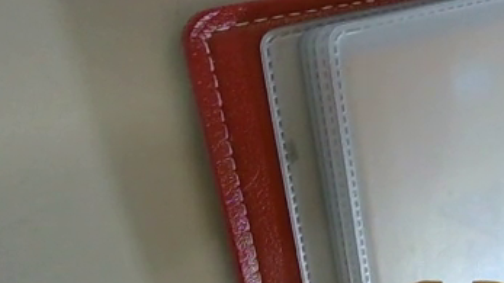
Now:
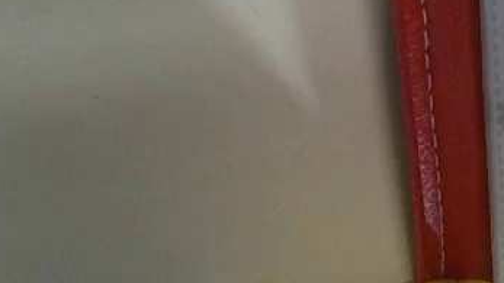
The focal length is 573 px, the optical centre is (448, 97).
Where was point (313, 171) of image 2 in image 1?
[122, 213]
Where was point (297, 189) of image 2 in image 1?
[108, 228]
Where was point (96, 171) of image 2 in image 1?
out of view
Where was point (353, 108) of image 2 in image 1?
[156, 158]
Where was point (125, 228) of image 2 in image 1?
out of view
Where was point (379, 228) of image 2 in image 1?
[191, 257]
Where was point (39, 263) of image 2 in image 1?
out of view
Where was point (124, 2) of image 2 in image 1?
out of view
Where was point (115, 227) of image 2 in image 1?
out of view
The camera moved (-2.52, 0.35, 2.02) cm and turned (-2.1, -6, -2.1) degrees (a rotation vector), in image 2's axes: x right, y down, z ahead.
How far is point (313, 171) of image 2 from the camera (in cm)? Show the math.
In image 1: (122, 213)
Lens distortion: small
With the camera's turn undone = (122, 213) rotated by (2.1, 6, 2.1) degrees = (196, 176)
Parallax in x = 196 - 313 = -117 px
Pixels from centre = 196 - 448 = -252 px
Depth = (focal length * move right - pixels from centre * move ahead) / parallax = (573 * (-2.52) - (-252) * 2.02) / (-117) = (-1443.96 - (-509.04)) / (-117) = -934.92 / (-117) = 8.0 cm
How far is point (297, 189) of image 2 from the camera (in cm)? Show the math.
In image 1: (108, 228)
Lens distortion: small
With the camera's turn undone = (108, 228) rotated by (2.1, 6, 2.1) degrees = (183, 189)
Parallax in x = 183 - 297 = -114 px
Pixels from centre = 183 - 448 = -265 px
Depth = (focal length * move right - pixels from centre * move ahead) / parallax = (573 * (-2.52) - (-265) * 2.02) / (-114) = (-1443.96 - (-535.3)) / (-114) = -908.66 / (-114) = 8.0 cm
